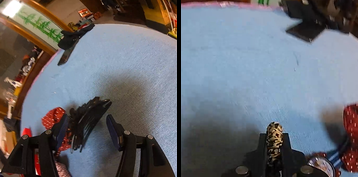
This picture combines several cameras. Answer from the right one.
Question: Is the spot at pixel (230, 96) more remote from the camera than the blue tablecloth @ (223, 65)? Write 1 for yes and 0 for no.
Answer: 0

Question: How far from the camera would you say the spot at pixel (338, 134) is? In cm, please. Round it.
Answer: 20 cm

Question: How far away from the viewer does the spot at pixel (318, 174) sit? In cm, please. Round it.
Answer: 7 cm

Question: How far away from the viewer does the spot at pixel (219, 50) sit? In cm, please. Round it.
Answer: 29 cm

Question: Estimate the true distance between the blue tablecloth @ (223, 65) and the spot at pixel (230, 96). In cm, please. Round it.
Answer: 7 cm

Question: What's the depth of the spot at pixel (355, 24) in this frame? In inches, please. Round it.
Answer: 102 in

